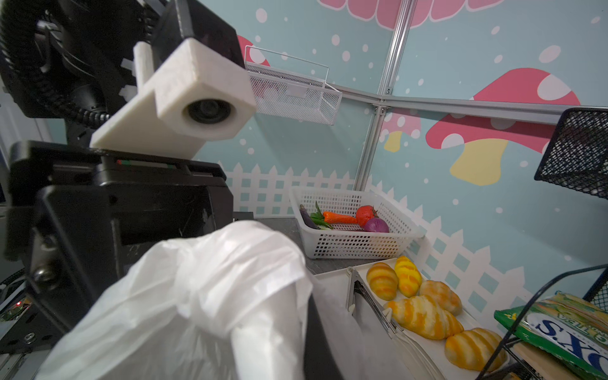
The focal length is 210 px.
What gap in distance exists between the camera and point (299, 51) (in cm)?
64.3

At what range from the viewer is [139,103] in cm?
9.0

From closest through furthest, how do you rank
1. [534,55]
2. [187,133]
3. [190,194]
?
[187,133] < [190,194] < [534,55]

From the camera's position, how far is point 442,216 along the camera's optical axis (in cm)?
56.3

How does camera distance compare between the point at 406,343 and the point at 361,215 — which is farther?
the point at 361,215

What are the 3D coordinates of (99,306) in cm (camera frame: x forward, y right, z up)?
(6.7, -6.3, -3.7)

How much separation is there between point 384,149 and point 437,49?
306mm

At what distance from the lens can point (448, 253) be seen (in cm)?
54.2

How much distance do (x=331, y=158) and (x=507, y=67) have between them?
0.497 meters

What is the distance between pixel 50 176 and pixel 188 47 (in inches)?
3.46

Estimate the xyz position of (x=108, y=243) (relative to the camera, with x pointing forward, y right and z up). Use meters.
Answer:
(0.090, -0.081, -0.025)

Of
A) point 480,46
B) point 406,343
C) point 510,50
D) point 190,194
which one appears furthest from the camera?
point 480,46

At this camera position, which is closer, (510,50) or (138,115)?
(138,115)

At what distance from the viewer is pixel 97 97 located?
0.151 metres

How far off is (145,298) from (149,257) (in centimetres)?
1.1

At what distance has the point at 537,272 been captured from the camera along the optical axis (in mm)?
392

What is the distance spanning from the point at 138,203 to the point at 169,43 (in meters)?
0.080

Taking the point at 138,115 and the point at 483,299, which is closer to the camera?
the point at 138,115

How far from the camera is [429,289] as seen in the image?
47.5 cm

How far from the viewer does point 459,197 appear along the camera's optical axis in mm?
526

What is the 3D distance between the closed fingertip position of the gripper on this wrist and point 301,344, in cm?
4.0

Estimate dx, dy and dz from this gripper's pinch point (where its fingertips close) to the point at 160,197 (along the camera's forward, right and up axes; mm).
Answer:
(29, -79, 42)

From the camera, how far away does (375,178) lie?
80.9cm

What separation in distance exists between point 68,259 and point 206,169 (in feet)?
0.282

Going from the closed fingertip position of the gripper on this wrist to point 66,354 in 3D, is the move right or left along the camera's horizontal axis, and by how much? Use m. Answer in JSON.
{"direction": "left", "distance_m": 0.064}

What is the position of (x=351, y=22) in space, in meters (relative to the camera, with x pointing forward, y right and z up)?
(0.659, 0.164, 0.462)

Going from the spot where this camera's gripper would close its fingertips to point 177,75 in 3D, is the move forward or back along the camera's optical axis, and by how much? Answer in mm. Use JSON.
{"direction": "back", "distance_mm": 18}
